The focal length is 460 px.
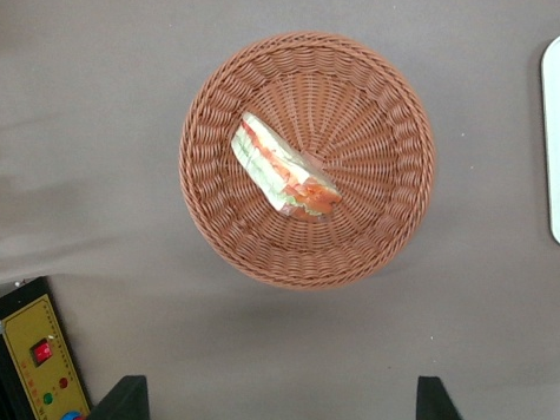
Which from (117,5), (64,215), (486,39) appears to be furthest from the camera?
(64,215)

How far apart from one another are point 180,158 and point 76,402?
37.2 cm

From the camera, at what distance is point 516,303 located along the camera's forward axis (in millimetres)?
589

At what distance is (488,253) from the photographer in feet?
1.906

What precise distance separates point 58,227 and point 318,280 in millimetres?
352

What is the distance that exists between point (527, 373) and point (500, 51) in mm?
436

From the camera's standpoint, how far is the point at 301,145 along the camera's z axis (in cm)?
56.9

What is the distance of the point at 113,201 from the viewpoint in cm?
61.5

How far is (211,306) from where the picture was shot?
2.062 ft

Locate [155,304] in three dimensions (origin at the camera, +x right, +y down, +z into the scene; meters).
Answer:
(-0.170, 0.131, 0.635)

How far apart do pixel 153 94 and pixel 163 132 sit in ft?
0.151

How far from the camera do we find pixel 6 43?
59.1cm

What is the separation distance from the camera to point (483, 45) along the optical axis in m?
0.538

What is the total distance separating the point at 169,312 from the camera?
2.084 ft

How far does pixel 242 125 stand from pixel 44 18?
267 mm

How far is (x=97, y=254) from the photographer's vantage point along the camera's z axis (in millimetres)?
630

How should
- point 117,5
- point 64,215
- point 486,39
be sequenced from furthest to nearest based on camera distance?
1. point 64,215
2. point 117,5
3. point 486,39

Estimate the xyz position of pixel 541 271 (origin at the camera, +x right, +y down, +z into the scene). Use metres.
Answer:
(0.350, 0.082, 0.579)

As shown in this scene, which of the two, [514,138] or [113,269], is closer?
[514,138]

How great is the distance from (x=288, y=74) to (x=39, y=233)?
1.269 ft

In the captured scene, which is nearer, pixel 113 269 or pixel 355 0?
pixel 355 0

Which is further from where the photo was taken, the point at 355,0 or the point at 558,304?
the point at 558,304

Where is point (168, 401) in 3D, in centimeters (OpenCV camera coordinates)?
(-16.1, 27.7, 66.0)
